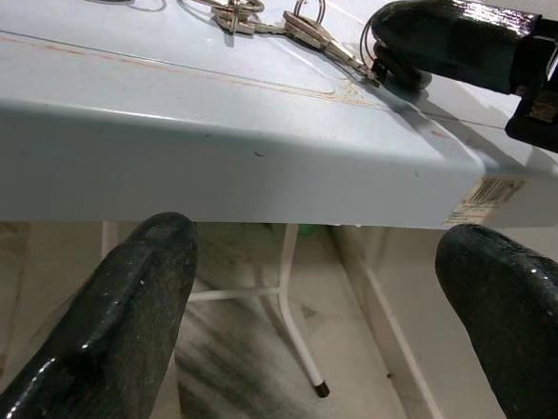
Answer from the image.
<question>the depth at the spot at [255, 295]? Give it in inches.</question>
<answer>36.3</answer>
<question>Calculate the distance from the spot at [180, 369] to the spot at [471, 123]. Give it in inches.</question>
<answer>30.2</answer>
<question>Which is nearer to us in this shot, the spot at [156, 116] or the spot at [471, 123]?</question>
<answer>spot at [156, 116]</answer>
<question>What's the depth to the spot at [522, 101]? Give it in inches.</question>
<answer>5.9</answer>
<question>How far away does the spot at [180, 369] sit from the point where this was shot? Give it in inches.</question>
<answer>31.4</answer>
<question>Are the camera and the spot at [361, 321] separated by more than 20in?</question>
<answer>Yes.</answer>
